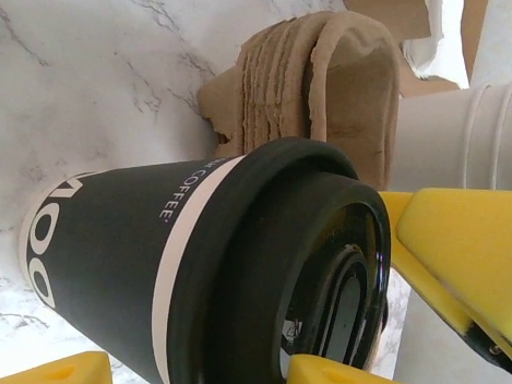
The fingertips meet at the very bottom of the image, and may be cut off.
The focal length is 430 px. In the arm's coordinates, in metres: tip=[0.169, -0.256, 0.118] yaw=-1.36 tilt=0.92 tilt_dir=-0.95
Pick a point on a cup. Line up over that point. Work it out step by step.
Cup: at (176, 288)
Going straight down, the gripper lands at: (200, 376)
Gap right in the picture ≈ -0.004 m
Gap up in the picture ≈ 0.020 m
Picture right, in the arm's axes = (cos(yaw), sin(yaw)) = (cos(-1.36), sin(-1.36)) = (0.209, -0.978)
Picture up, in the arm's axes = (-sin(yaw), cos(yaw)) = (0.978, 0.209)
Move = gap right × picture right + gap up × picture up = -0.004 × (0.209, -0.978) + 0.020 × (0.978, 0.209) = (0.019, 0.008) m
New position = tip + move = (0.169, -0.256) + (0.019, 0.008) = (0.188, -0.248) m
Length of the move = √(0.019² + 0.008²) = 0.021 m
Lined up already (within 0.02 m)? 0.021 ≥ 0.02, so no
